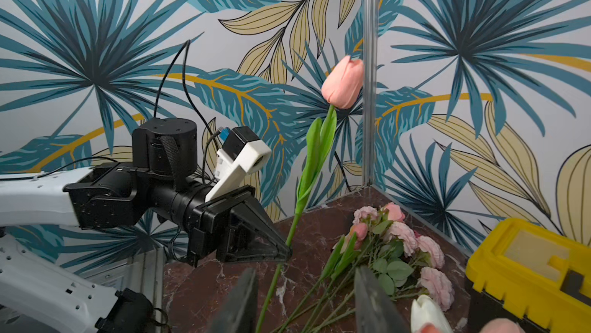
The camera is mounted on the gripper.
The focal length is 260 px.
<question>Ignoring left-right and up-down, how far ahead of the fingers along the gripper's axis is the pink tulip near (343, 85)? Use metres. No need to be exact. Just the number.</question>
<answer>0.16</answer>
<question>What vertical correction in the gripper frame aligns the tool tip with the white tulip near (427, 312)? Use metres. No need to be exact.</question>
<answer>down by 0.15</answer>
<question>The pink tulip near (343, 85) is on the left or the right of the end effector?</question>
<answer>right</answer>
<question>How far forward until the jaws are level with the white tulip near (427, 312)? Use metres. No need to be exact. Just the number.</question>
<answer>0.08</answer>
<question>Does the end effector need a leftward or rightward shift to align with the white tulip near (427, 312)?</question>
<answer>right</answer>
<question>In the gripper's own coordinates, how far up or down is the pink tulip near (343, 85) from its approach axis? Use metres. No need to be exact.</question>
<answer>up by 0.02</answer>
